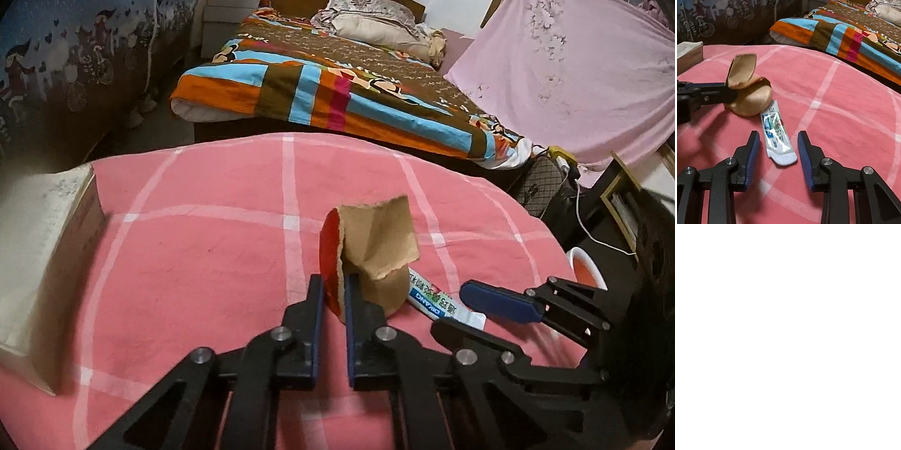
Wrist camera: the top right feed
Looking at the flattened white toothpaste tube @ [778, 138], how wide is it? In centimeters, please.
2.1cm wide.
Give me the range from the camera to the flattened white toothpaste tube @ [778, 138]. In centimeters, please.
The depth is 12.3cm.
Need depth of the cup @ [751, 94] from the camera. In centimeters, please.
That's 14.8cm.
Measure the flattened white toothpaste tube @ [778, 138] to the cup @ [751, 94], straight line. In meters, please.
Somewhere around 0.055m.
